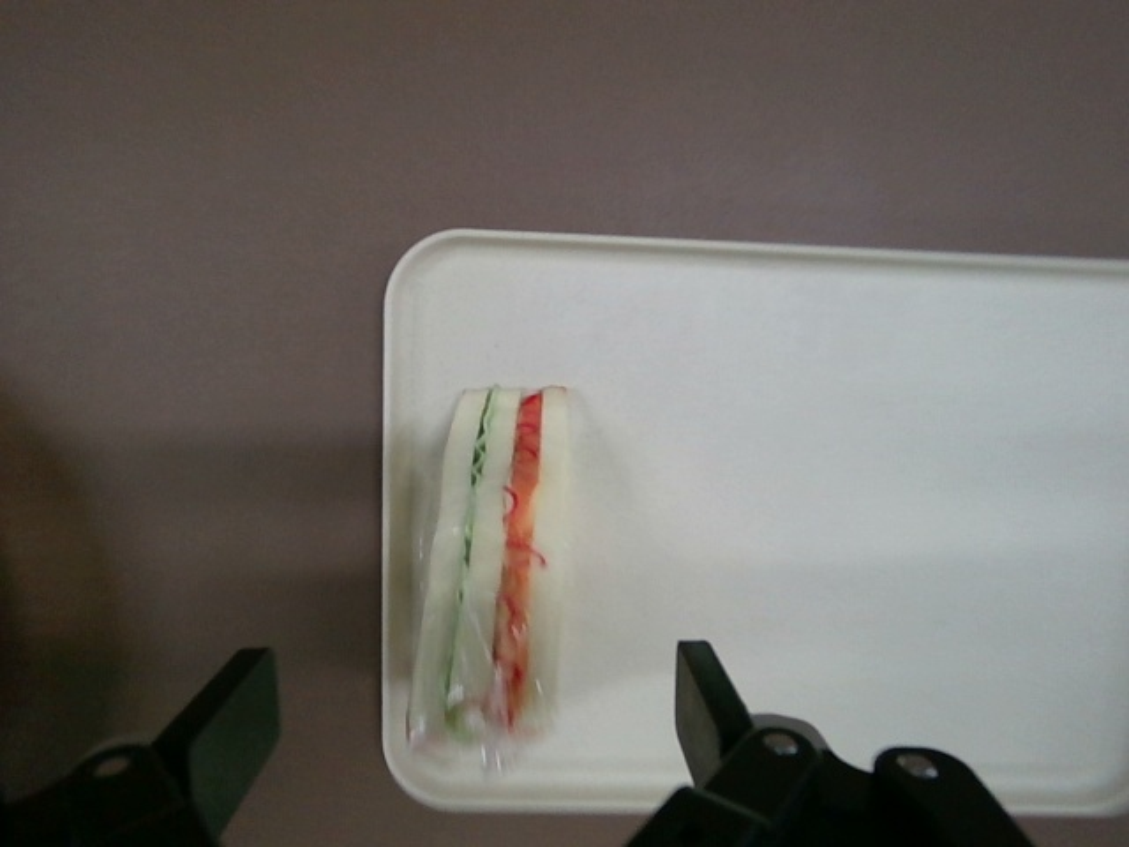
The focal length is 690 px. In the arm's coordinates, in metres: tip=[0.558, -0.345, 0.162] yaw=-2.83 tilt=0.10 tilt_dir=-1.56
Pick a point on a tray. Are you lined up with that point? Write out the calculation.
Tray: at (852, 472)
Where the gripper would land: (528, 551)
Gap right in the picture ≈ 0.153 m
Gap up in the picture ≈ 0.020 m
Picture right, in the arm's axes = (cos(yaw), sin(yaw)) = (cos(-2.83), sin(-2.83)) = (-0.952, -0.307)
Picture up, in the arm's axes = (-sin(yaw), cos(yaw)) = (0.307, -0.952)
Move = gap right * picture right + gap up * picture up = 0.153 * (-0.952, -0.307) + 0.020 * (0.307, -0.952) = (-0.140, -0.066) m
Goal = tip + move = (0.558, -0.345) + (-0.140, -0.066) = (0.418, -0.411) m
Distance to move = sqrt((-0.140)^2 + (-0.066)^2) = 0.155 m
Lined up (within 0.02 m)? 0.155 >= 0.02, so no
